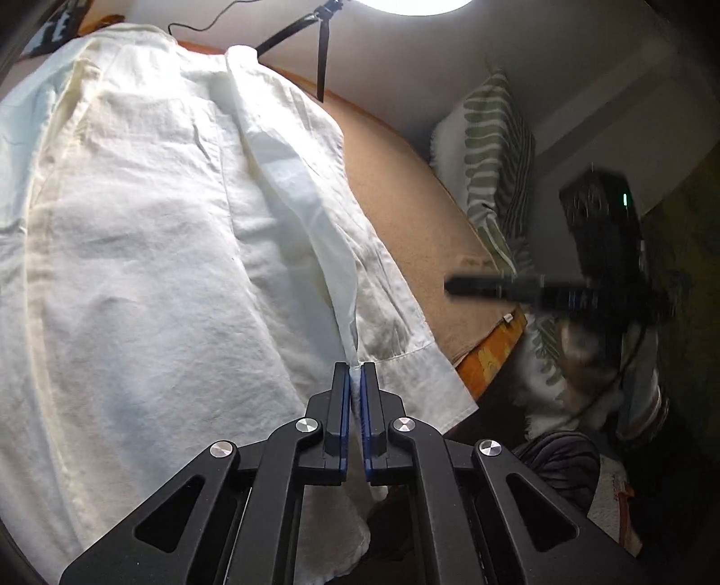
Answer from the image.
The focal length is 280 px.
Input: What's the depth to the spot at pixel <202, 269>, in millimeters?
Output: 112
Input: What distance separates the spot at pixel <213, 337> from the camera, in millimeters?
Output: 102
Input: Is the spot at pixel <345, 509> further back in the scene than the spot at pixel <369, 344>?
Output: no
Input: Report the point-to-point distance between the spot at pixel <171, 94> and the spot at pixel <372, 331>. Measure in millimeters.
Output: 255
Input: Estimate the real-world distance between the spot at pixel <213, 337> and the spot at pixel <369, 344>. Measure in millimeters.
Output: 75
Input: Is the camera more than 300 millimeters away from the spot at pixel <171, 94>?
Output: no
